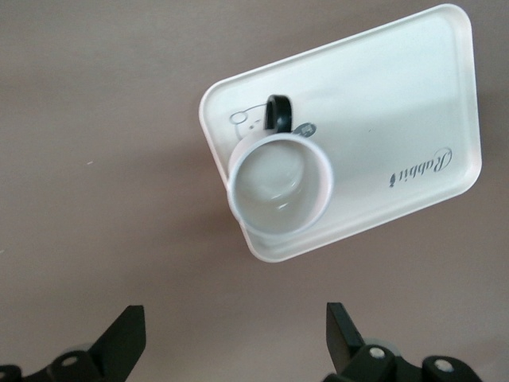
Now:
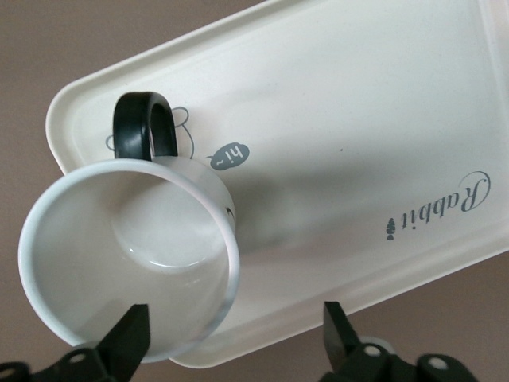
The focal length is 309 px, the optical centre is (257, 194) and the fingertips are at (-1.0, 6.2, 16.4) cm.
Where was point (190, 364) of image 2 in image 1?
[267, 258]
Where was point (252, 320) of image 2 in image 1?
[307, 233]
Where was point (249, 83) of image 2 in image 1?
[320, 86]
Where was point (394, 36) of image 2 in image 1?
[407, 63]
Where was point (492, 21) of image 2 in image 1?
[462, 58]
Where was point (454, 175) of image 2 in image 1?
[432, 149]
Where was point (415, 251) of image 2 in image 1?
[405, 194]
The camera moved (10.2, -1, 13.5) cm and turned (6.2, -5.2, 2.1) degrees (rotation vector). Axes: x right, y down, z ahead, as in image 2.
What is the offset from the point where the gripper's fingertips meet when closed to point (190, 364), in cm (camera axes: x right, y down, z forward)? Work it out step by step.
In image 1: (267, 258)
Lens distortion: small
With the camera's turn undone = (267, 258) rotated by (-6.2, 5.2, -2.1) degrees = (299, 294)
Parallax in x = 299 − 190 = 109 px
Pixels from centre = 299 − 257 = 42 px
Depth = (focal length × move right − pixels from centre × move ahead) ÷ parallax = (309 × 10.2 − 42 × 13.5) ÷ 109 = (3151.8 − 567) ÷ 109 = 2584.8 ÷ 109 = 23.7 cm
Right of the camera = (x − centre x) × depth ÷ focal length = (190 − 257) × 23.7 ÷ 309 = -5.1 cm
Down from the camera = (y − centre y) × depth ÷ focal length = (364 − 194) × 23.7 ÷ 309 = 13.0 cm
Offset = (right, down, depth) − fingertips = (-5.1, 13.0, 23.7) − (-1.0, 6.2, 16.4) = (-4.1, 6.8, 7.3) cm
Between the fingers? no
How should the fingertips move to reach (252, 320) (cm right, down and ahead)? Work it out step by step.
In image 1: (307, 233)
Lens distortion: small
With the camera's turn undone = (307, 233) rotated by (-6.2, 5.2, -2.1) degrees = (340, 266)
Parallax in x = 340 − 252 = 88 px
Pixels from centre = 340 − 257 = 83 px
Depth = (focal length × move right − pixels from centre × move ahead) ÷ parallax = (309 × 10.2 − 83 × 13.5) ÷ 88 = (3151.8 − 1120.5) ÷ 88 = 2031.3 ÷ 88 = 23.1 cm
Right of the camera = (x − centre x) × depth ÷ focal length = (252 − 257) × 23.1 ÷ 309 = -0.4 cm
Down from the camera = (y − centre y) × depth ÷ focal length = (320 − 194) × 23.1 ÷ 309 = 9.4 cm
Offset = (right, down, depth) − fingertips = (-0.4, 9.4, 23.1) − (-1.0, 6.2, 16.4) = (0.6, 3.2, 6.7) cm
Between the fingers? no
